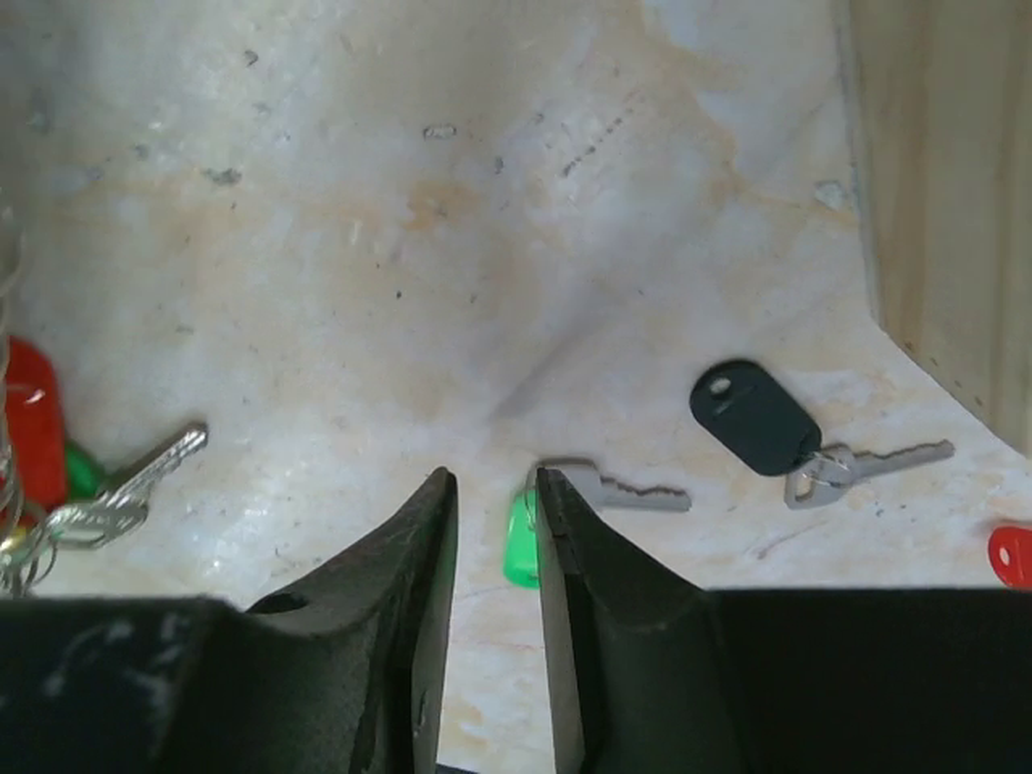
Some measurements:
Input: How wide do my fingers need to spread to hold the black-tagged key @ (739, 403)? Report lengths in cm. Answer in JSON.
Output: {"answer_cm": 2.2}
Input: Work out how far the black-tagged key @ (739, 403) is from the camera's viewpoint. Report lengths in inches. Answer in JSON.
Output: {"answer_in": 6.7}
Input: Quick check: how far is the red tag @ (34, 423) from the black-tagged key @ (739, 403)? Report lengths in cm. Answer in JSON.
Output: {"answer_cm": 17.1}
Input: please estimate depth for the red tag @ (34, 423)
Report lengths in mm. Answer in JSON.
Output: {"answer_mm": 141}
